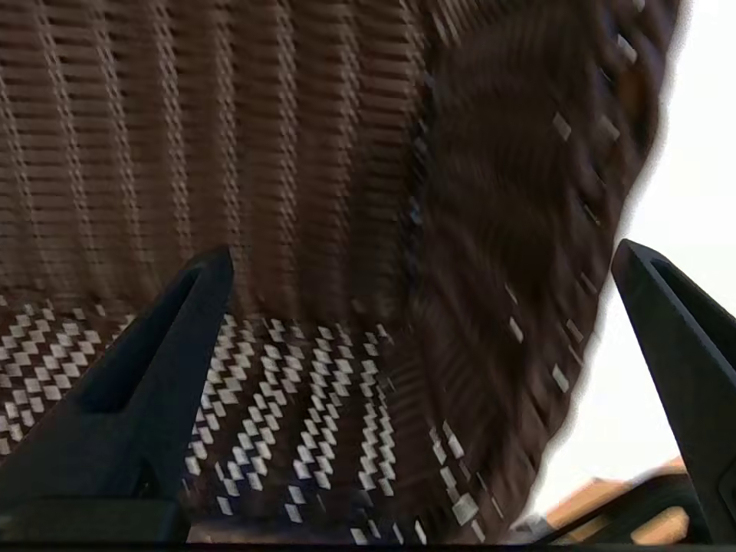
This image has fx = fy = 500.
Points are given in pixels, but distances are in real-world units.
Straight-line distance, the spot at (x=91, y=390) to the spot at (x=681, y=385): 10.6 cm.
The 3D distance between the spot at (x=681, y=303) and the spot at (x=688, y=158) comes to 15.8 cm.
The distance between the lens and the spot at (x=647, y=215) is 22.8 cm.
